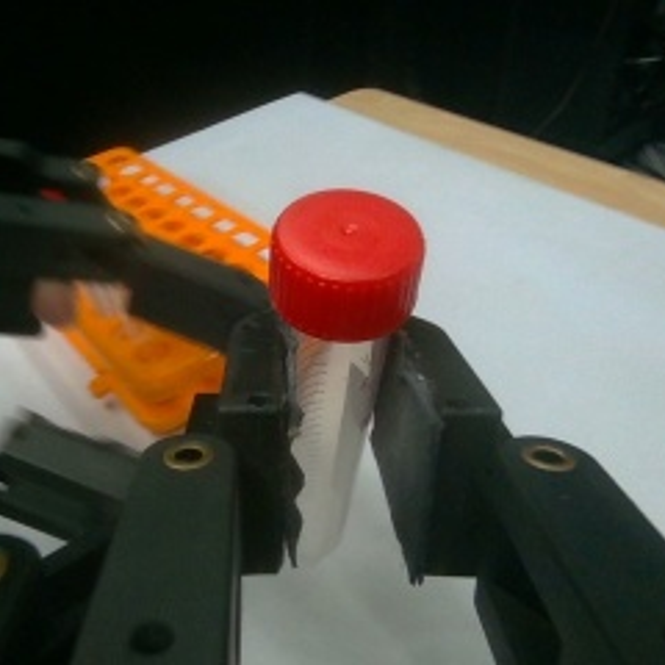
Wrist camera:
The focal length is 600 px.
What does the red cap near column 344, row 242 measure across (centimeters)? 2
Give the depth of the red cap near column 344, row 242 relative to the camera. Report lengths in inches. 3
